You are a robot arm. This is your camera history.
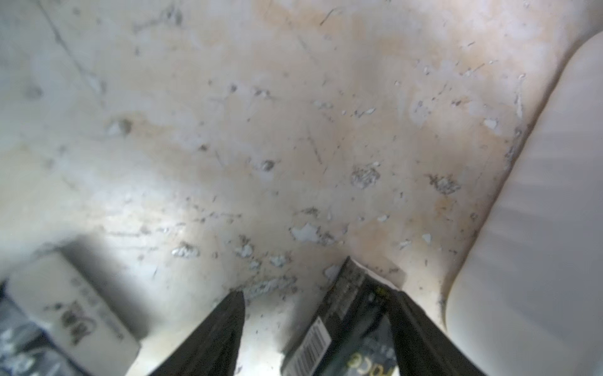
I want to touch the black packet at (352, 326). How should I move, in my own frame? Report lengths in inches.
I'd say 0.7 inches right, 0.1 inches down and 0.3 inches back.

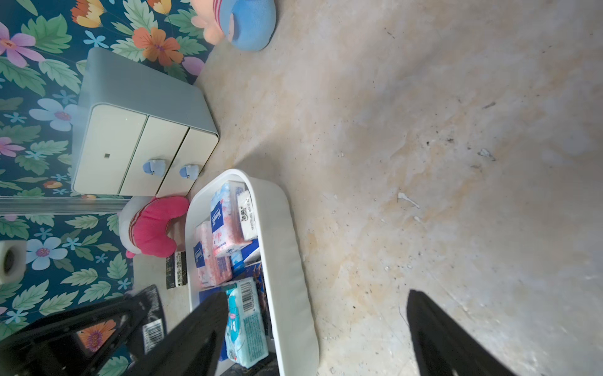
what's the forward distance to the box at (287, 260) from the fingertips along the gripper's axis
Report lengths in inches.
About 4.5 inches.

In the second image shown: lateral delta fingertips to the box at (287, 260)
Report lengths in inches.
Looks like 1.0 inches left.

